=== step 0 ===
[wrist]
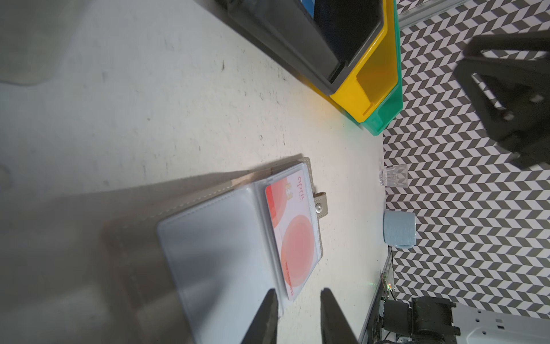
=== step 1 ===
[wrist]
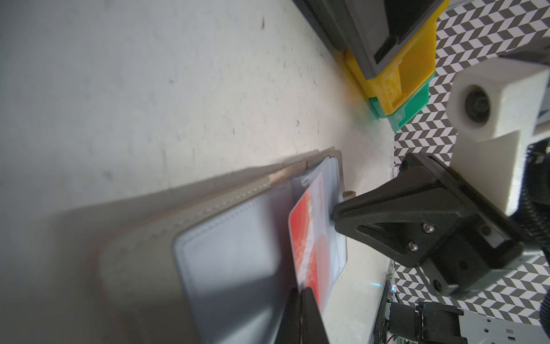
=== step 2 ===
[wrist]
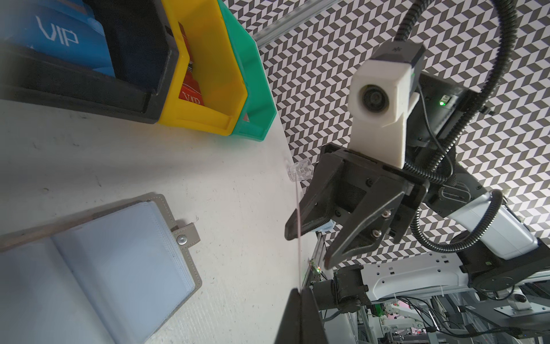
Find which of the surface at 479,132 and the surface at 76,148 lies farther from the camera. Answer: Comparing the surface at 479,132 with the surface at 76,148, the object at greater depth is the surface at 479,132.
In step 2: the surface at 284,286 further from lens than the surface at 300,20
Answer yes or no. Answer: no
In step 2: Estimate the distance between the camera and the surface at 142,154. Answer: The surface at 142,154 is at a depth of 0.196 m.
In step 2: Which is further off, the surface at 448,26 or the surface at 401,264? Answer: Between the surface at 448,26 and the surface at 401,264, the greater distance from the camera belongs to the surface at 448,26.
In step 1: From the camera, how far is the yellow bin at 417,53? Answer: By my estimate, the yellow bin at 417,53 is 0.242 m from the camera.
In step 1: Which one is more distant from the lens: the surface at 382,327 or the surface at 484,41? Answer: Checking the surface at 382,327 against the surface at 484,41, the farther from the camera turns out to be the surface at 484,41.
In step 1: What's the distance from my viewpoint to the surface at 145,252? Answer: From where the picture was taken, the surface at 145,252 is about 0.050 m away.
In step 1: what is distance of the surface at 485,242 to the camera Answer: The surface at 485,242 has a depth from the camera of 0.127 m.
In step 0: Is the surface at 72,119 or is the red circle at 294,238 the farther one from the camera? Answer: Ranking the surface at 72,119 and the red circle at 294,238 by depth, the farther comes out as the red circle at 294,238.
